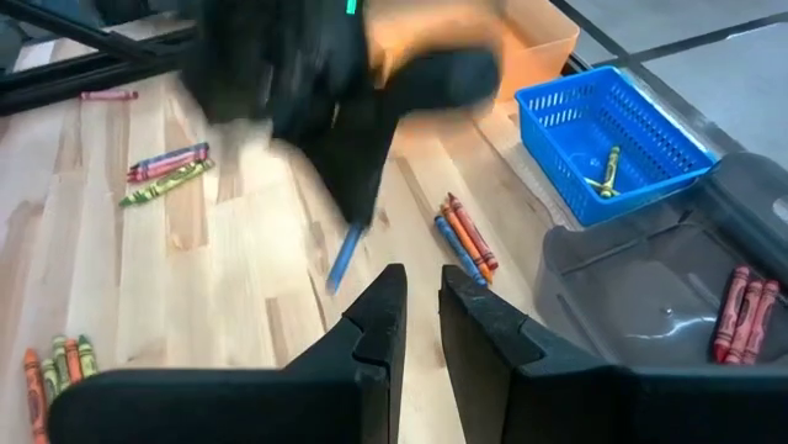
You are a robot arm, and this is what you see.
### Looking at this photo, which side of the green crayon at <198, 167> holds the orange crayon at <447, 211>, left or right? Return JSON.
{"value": "right"}

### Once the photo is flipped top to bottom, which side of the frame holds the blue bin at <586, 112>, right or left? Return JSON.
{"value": "right"}

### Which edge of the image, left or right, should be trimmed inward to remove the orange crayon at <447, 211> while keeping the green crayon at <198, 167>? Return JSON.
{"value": "right"}

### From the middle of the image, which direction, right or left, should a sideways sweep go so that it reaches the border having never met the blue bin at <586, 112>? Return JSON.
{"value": "left"}

